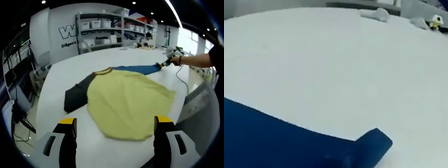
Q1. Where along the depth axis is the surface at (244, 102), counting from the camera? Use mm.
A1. 203 millimetres.

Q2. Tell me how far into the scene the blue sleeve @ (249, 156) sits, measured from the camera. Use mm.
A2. 135 millimetres.

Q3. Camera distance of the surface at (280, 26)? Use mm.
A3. 499 millimetres.

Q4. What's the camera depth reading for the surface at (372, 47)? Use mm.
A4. 378 millimetres.

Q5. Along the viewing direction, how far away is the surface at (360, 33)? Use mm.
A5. 457 millimetres.

